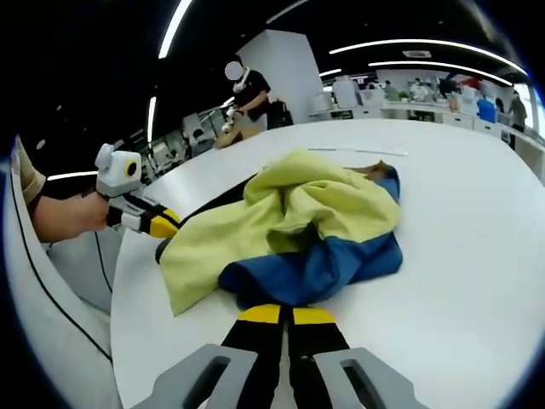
When the point at (335, 95) and the point at (348, 290) are compared by camera distance, the farther is the point at (335, 95).
The depth at the point at (320, 152) is 417 millimeters.
Comparing how far the point at (220, 271) and the point at (222, 169) are from the camera, the nearer is the point at (220, 271).
The camera is separated from the point at (295, 319) by 84 millimeters.
